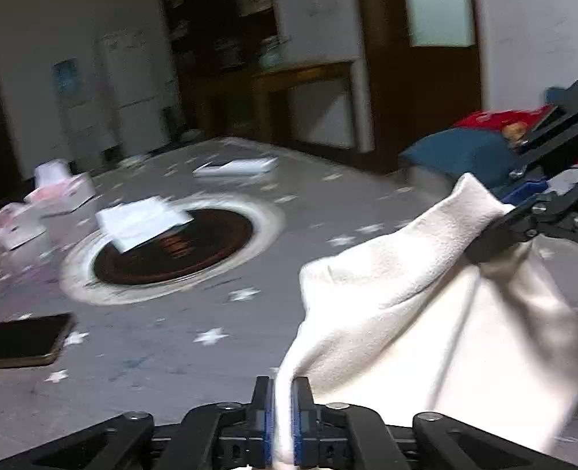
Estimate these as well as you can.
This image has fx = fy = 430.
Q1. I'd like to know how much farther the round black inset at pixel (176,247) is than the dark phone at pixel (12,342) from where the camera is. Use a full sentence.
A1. Depth-wise, the round black inset at pixel (176,247) exceeds the dark phone at pixel (12,342) by 7.4 inches.

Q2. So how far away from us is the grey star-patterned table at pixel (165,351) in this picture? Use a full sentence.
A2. The grey star-patterned table at pixel (165,351) sits 13.9 inches from the camera.

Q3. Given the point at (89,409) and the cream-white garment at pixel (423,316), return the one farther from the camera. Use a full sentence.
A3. Between the point at (89,409) and the cream-white garment at pixel (423,316), the object deeper in the scene is the point at (89,409).

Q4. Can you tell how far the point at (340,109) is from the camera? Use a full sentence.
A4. The point at (340,109) has a depth from the camera of 113.7 inches.

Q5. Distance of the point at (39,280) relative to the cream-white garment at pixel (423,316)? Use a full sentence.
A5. Going straight from the cream-white garment at pixel (423,316) to the point at (39,280) covers 21.3 inches.

